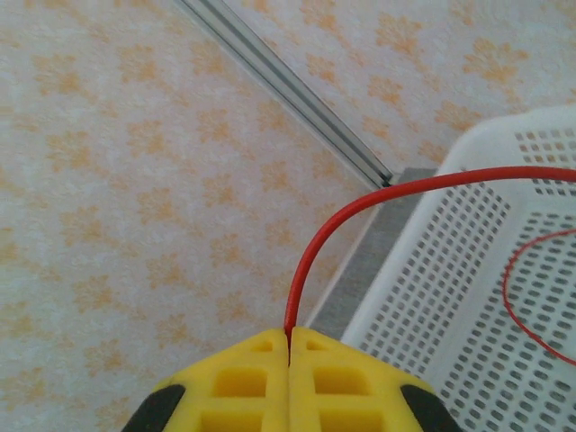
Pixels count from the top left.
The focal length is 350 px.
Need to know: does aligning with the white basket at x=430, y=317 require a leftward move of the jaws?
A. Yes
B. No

B.

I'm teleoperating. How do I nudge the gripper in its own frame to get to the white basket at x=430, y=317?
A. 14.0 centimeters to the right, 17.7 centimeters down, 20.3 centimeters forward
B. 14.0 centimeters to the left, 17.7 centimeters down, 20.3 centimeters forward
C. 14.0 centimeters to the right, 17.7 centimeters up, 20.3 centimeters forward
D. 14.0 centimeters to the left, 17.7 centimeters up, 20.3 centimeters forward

A.

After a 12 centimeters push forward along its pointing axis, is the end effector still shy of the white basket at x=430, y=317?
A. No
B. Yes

B.

